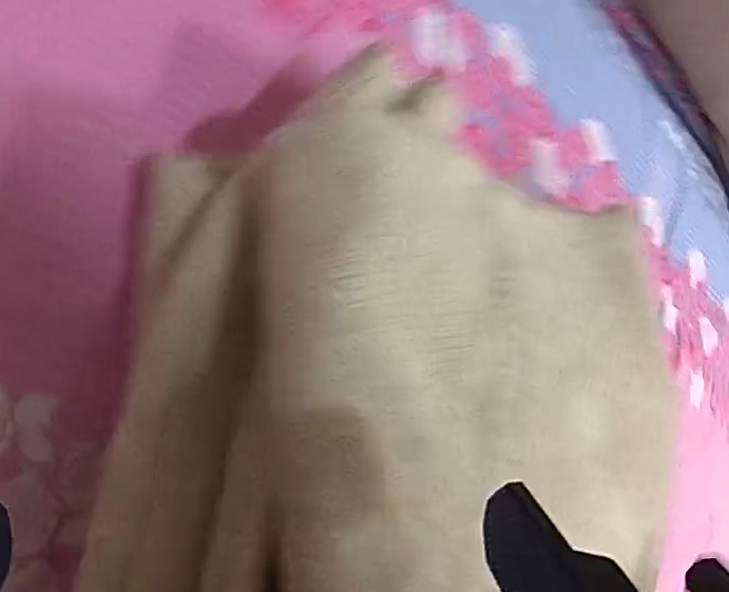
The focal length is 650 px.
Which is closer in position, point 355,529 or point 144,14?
point 355,529

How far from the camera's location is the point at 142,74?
0.621 ft

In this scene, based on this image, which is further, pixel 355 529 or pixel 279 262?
pixel 279 262

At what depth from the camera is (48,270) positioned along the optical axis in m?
0.159

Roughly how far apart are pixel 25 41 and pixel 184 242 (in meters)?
0.080

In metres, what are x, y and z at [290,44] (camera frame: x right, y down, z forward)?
(-0.026, -0.097, 0.236)

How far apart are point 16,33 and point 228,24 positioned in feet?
0.263

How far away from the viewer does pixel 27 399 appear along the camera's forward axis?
5.90 inches

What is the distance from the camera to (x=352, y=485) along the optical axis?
0.456 ft

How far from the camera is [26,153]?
0.522 ft

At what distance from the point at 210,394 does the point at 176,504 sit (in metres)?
0.029

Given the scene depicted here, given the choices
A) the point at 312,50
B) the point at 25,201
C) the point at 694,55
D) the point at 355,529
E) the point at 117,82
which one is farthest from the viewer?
the point at 694,55

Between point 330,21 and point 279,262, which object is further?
point 330,21

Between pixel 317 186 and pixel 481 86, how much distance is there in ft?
0.633

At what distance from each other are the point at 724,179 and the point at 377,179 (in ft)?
2.070

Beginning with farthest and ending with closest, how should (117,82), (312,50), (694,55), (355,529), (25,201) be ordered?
(694,55), (312,50), (117,82), (25,201), (355,529)

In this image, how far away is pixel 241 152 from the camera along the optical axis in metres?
0.211

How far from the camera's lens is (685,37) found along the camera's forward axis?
519 mm

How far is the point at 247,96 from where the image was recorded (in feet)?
0.711

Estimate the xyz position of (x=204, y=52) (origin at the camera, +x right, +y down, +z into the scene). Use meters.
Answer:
(-0.053, -0.085, 0.207)

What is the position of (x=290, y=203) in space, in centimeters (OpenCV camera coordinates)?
(-1.9, -2.4, 16.6)

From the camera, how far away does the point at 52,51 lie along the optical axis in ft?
0.552

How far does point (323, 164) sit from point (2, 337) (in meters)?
0.098
